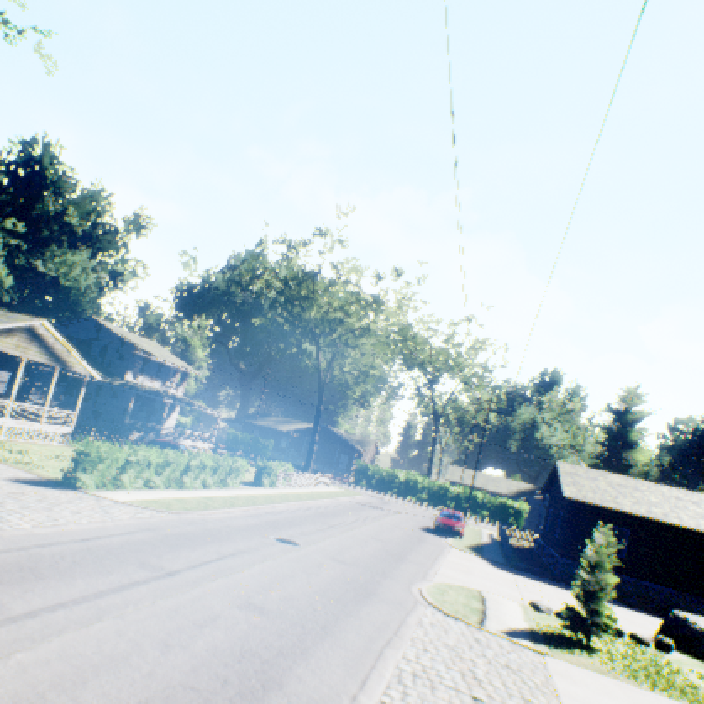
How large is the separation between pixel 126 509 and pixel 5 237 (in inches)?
1913

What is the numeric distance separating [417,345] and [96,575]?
70.0 m

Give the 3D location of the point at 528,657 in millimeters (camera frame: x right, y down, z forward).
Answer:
(4372, 7782, 13840)

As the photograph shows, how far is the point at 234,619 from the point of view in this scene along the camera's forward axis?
10.6 metres

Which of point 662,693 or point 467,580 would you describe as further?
point 467,580

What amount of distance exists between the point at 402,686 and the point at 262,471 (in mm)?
27270

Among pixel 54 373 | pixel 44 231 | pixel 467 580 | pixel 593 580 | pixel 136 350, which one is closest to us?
pixel 593 580

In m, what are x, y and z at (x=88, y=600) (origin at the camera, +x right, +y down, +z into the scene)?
(-4.98, 4.69, 9.28)

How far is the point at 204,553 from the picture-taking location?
1490cm

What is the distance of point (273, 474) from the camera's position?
1459 inches

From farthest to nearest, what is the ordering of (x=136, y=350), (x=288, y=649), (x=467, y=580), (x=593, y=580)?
(x=136, y=350)
(x=467, y=580)
(x=593, y=580)
(x=288, y=649)

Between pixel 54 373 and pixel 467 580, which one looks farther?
pixel 54 373

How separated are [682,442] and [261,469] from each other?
70.4m

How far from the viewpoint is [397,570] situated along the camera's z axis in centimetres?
2036

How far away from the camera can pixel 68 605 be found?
880 cm

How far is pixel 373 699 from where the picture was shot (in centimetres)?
878

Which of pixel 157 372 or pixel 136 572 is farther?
pixel 157 372

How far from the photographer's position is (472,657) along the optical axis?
12.4m

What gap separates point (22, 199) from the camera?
5639 cm

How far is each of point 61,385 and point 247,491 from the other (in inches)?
756

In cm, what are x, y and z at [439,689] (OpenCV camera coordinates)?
(158, 632, 994)

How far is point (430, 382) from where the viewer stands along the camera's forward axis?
261ft

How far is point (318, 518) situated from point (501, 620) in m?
13.7
